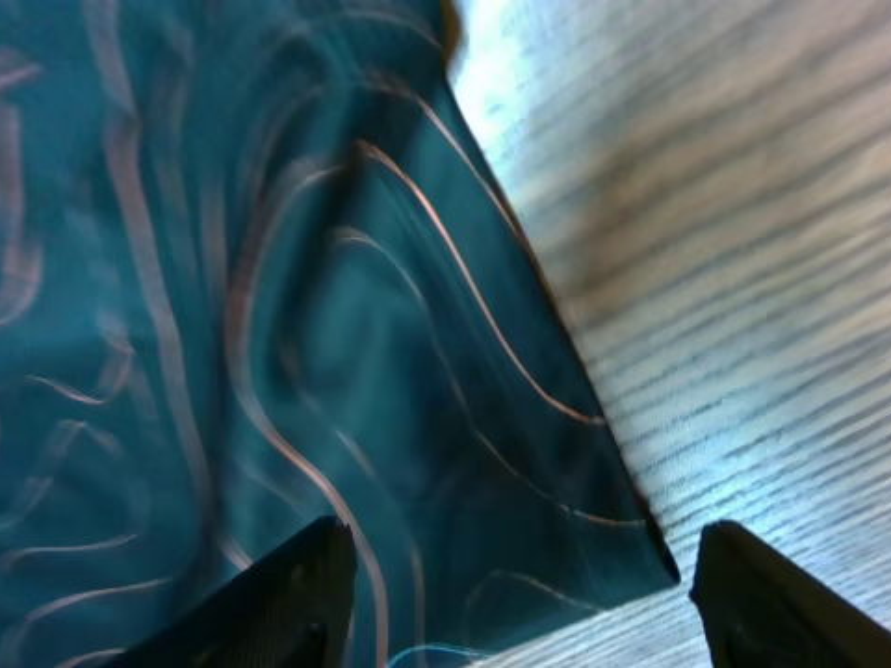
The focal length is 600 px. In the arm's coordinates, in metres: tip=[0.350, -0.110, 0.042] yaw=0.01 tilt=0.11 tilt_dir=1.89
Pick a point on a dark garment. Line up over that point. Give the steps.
Dark garment: pixel (255, 349)
Spot straight below the gripper: (531, 409)
Gap right in the image ~ -0.066 m
Gap up in the image ~ 0.013 m
Image right, in the arm's axes = (cos(yaw), sin(yaw)) = (cos(0.01), sin(0.01)) = (1.000, 0.010)
Image up, in the arm's axes = (-sin(yaw), cos(yaw)) = (-0.010, 1.000)
Move = gap right * image right + gap up * image up = -0.066 * (1.000, 0.010) + 0.013 * (-0.010, 1.000) = (-0.066, 0.012) m
New position = tip + move = (0.350, -0.110) + (-0.066, 0.012) = (0.284, -0.098) m
Distance to move = sqrt((-0.066)**2 + 0.012**2) = 0.067 m
Lined up before the move (within 0.02 m)? 0.067 >= 0.02, so no
